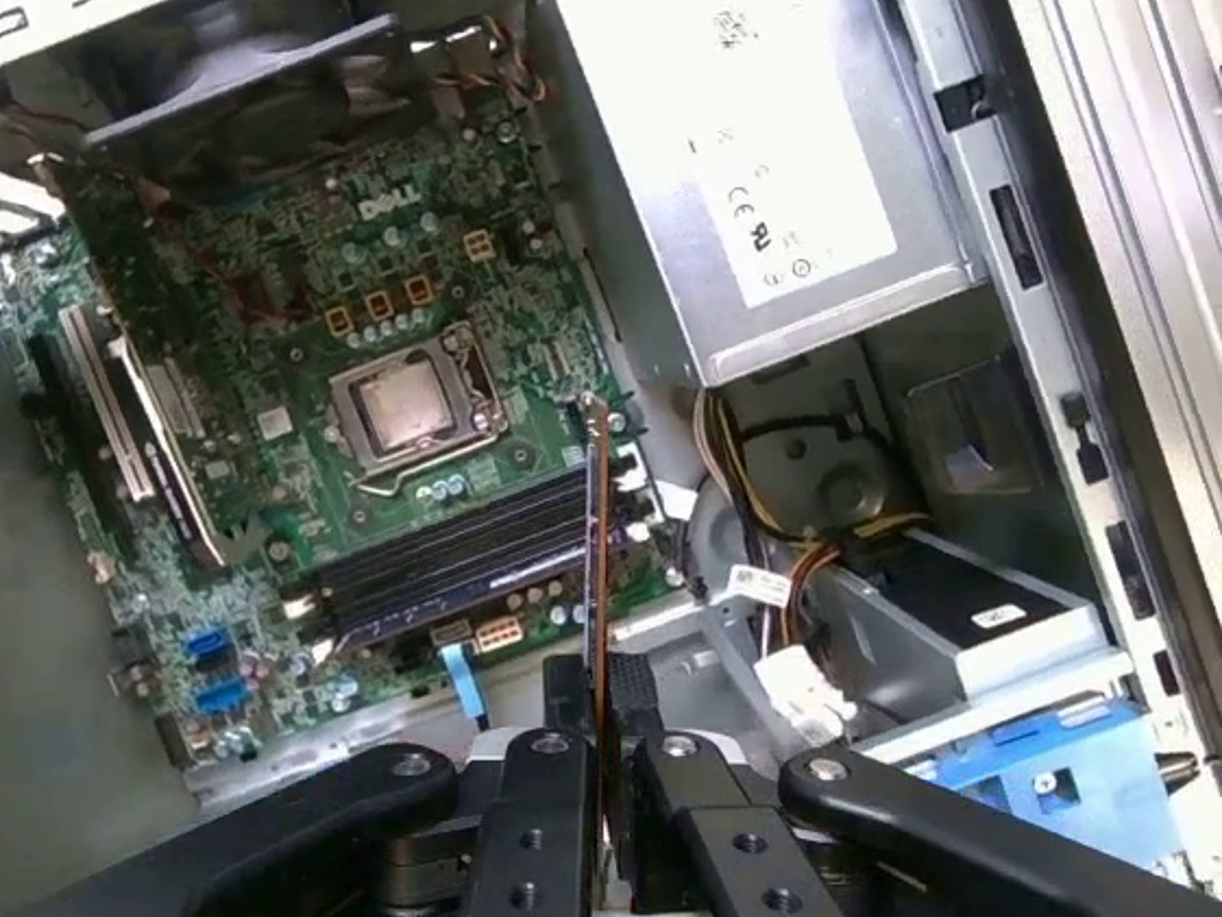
Can I get the width of the square processor socket located at (417, 404)? Tell me briefly.
6.8 cm

How far from the camera would you say the motherboard located at (303, 390) is? Tell me briefly.
37.4 cm from the camera.

how far the motherboard located at (303, 390) from the square processor socket located at (417, 404)
Tell me briefly.
Estimated: 5.1 cm.

